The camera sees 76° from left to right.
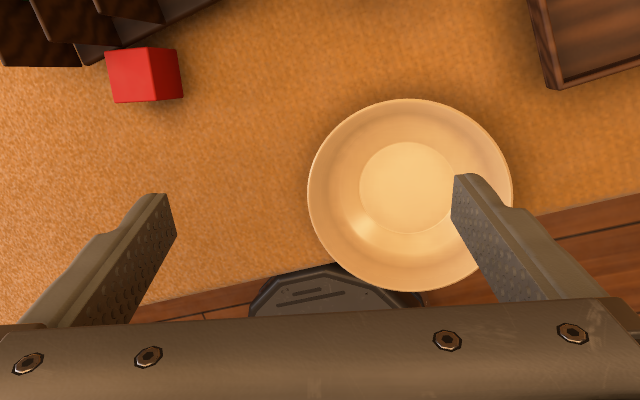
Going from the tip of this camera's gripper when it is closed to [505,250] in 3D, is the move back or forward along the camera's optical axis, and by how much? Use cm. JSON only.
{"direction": "back", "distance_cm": 4.8}

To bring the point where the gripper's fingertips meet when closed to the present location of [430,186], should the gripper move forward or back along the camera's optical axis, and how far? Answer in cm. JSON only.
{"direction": "forward", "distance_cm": 23.7}

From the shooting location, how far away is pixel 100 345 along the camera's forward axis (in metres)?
0.073

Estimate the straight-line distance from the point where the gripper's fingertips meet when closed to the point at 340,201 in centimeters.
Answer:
25.7

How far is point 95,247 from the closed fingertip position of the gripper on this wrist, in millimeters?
76

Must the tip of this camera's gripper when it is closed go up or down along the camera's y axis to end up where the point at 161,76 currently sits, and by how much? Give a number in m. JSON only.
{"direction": "up", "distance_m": 0.125}

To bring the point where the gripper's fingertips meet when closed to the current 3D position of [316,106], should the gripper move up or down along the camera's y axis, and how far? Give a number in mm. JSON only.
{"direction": "up", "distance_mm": 96}

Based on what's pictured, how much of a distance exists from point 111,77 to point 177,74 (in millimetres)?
63

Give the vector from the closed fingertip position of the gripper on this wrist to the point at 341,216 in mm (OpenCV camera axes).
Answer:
(25, 15, 258)

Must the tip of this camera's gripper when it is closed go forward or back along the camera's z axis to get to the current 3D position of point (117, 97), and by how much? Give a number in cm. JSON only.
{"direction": "forward", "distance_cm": 24.6}

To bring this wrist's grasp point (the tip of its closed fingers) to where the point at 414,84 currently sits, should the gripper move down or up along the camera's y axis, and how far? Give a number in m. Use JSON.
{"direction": "up", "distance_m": 0.110}

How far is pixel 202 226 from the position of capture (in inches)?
19.27

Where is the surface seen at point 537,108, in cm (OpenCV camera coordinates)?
(19.3, -8.1, 36.4)

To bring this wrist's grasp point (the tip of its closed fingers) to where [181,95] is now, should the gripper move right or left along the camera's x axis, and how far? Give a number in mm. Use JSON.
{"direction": "left", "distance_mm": 145}

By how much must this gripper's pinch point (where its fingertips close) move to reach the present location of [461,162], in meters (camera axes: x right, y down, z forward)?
(0.135, -0.037, 0.219)

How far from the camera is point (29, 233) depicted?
564mm

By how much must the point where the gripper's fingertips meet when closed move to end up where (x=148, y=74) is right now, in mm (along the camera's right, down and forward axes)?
(-161, -122, 230)

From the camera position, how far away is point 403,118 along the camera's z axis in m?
0.377

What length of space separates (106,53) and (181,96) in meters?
0.078

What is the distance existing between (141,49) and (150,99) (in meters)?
0.046
